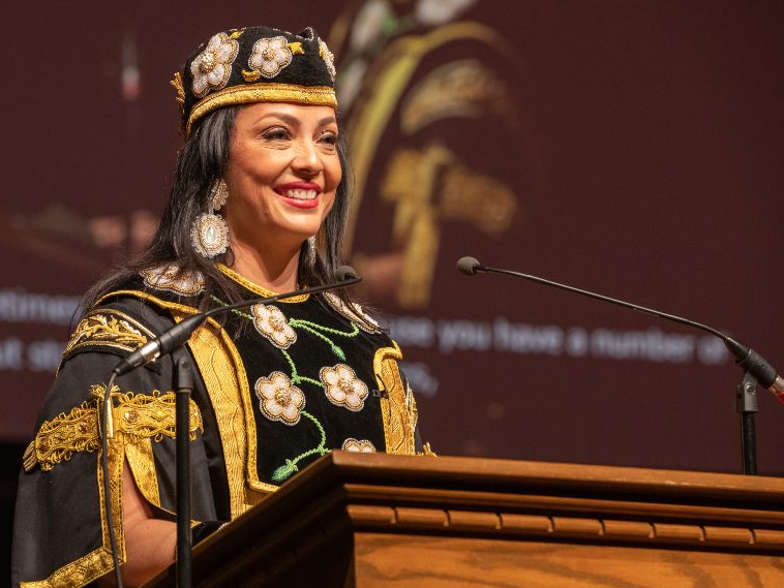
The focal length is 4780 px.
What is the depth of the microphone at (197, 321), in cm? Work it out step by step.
Edge pixels: (117, 364), (355, 270)
Real span parallel to the image plane ≈ 28.1 cm
Apparent span = √((355 − 117)² + (364 − 270)²) = 256 px
Distance from the camera = focal length × real span / apparent span = 4780 × 28.1 / 256 = 524.7 cm
